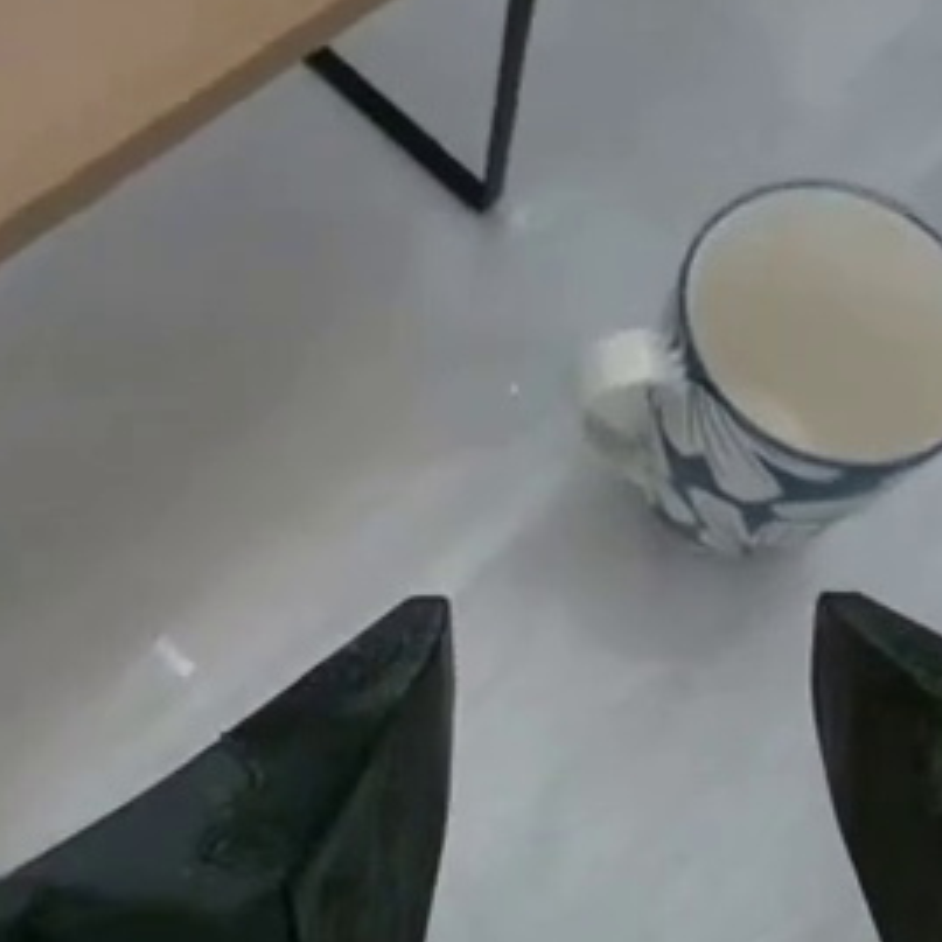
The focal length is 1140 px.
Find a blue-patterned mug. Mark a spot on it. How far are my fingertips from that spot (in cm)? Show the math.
Where the fingertips would meet: pixel (640, 660), depth ≈ 11.0 cm
Blue-patterned mug: pixel (807, 365), depth ≈ 28.8 cm
Ahead = object depth - fingertip depth = 28.8 - 11.0 = 17.8 cm
Right of the fingertips ≈ 5.9 cm
Down from the fingertips ≈ -4.3 cm
Straight-line distance = sqrt(ahead^2 + right^2 + down^2) = sqrt(17.8^2 + 5.9^2 + (-4.3)^2) = 19.2 cm
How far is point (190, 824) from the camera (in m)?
0.063
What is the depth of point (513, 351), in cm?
39.8
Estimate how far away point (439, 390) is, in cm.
38.8
